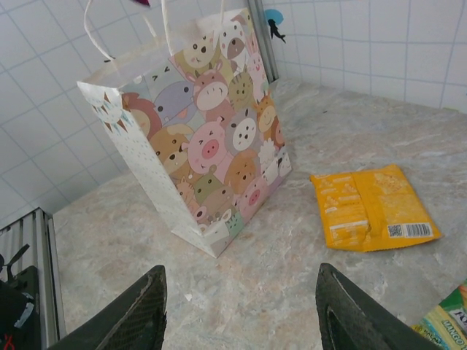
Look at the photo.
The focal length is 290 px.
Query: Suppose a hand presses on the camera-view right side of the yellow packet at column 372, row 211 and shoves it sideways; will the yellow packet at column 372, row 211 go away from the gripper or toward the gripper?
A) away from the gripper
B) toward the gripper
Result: B
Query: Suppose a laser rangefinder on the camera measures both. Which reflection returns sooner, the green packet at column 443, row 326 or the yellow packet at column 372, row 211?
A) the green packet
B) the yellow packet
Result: A
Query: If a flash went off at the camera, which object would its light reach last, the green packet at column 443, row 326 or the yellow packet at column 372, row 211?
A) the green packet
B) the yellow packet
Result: B
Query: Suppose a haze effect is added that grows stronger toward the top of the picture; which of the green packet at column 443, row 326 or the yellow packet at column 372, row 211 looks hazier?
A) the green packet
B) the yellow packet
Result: B
